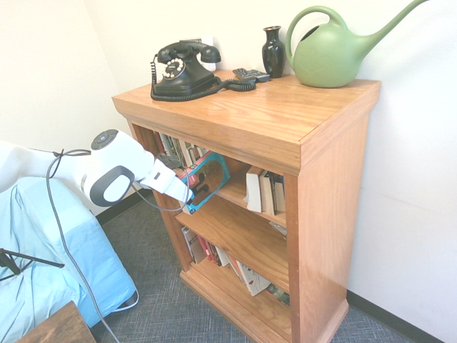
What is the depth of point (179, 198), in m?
0.73
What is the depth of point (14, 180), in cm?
51.4
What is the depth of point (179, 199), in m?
0.73
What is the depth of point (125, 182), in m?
0.65
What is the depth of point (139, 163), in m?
0.67
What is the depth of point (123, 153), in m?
0.64
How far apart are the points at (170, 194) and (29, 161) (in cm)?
30.7
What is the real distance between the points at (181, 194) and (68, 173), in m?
0.28
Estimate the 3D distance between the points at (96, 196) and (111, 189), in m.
0.04
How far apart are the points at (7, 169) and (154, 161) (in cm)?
30.3
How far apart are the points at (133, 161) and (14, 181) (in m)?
0.23
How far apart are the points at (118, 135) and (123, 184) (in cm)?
11.4
